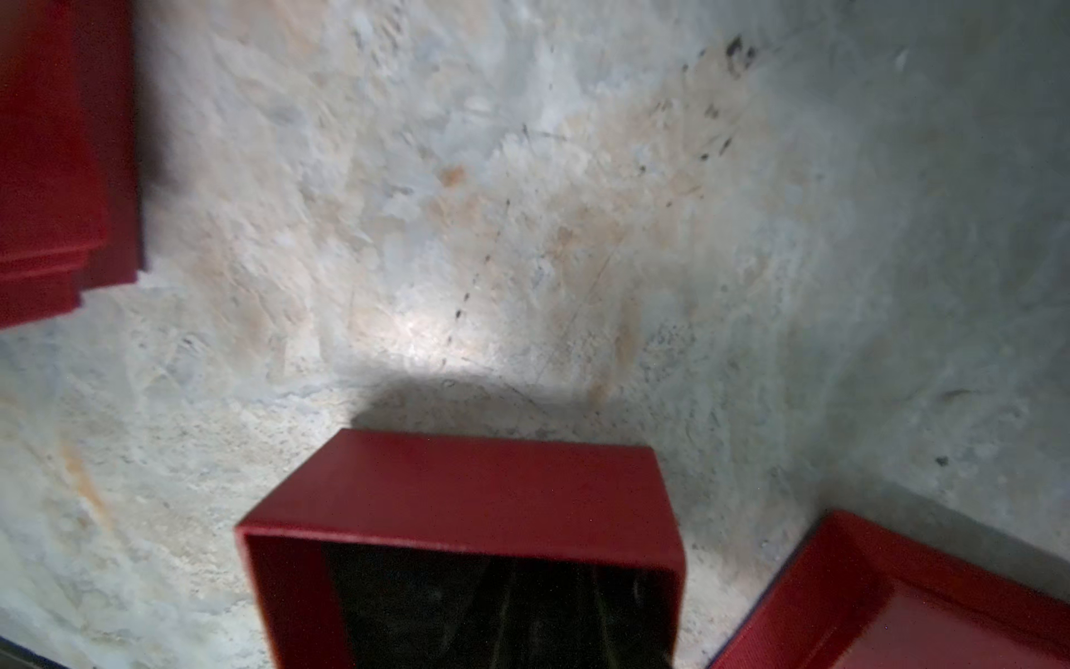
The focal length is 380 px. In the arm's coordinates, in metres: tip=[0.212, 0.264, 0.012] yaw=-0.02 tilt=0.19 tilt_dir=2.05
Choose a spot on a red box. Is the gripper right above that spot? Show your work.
Red box: pixel (570, 503)
Going straight down, the gripper lands at: (549, 522)
Error right in the picture ≈ 0.006 m
Error up in the picture ≈ 0.024 m
Picture right, in the arm's axes = (cos(yaw), sin(yaw)) = (cos(-0.02), sin(-0.02)) = (1.000, -0.020)
Picture up, in the arm's axes = (-sin(yaw), cos(yaw)) = (0.020, 1.000)
Move = error right * picture right + error up * picture up = 0.006 * (1.000, -0.020) + 0.024 * (0.020, 1.000) = (0.006, 0.024) m
New position = tip + move = (0.212, 0.264) + (0.006, 0.024) = (0.218, 0.288) m
Distance to move = sqrt(0.006^2 + 0.024^2) = 0.025 m
Lined up (within 0.02 m)? 0.025 >= 0.02, so no
